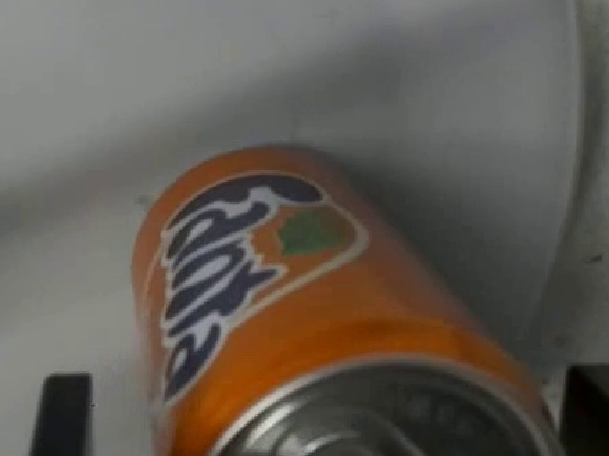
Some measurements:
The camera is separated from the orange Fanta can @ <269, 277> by 15.4 centimeters.
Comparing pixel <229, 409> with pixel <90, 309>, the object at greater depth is pixel <90, 309>.
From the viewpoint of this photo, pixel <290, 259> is 15.9 centimeters away.
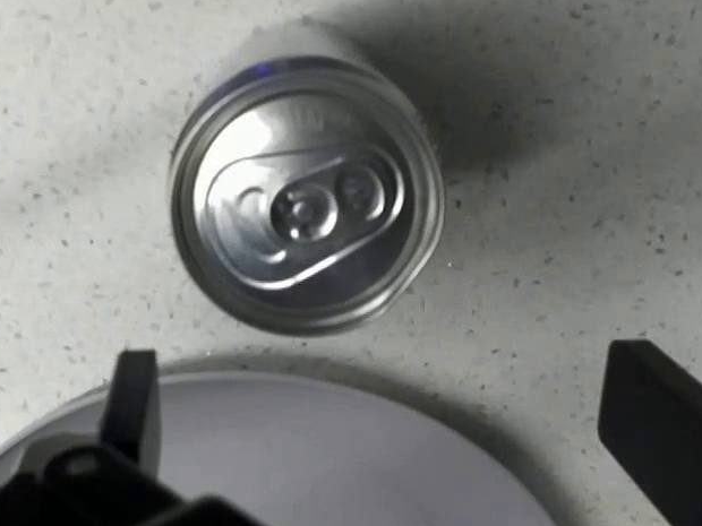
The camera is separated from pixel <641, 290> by 29.2 centimeters.
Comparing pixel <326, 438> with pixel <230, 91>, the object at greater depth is pixel <326, 438>.
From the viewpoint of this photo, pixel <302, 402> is 28.7 centimeters away.
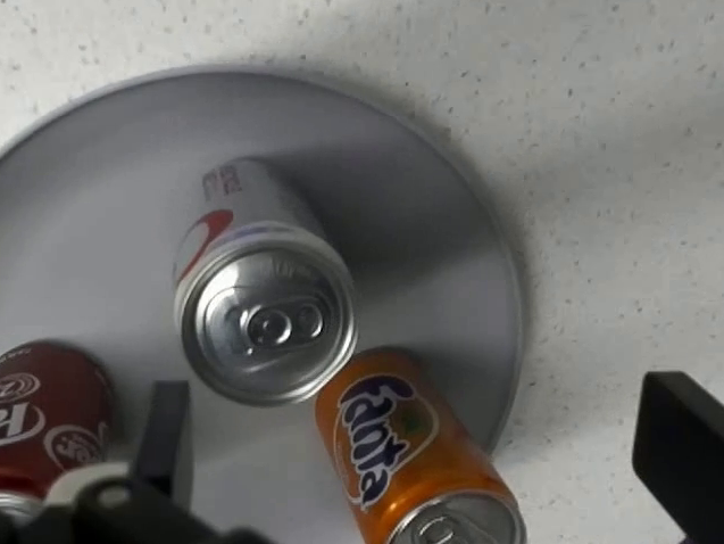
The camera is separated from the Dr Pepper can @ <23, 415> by 28.3 centimeters.
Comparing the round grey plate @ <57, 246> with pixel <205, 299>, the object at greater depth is the round grey plate @ <57, 246>.
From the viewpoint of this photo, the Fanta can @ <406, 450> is 30.6 centimeters away.
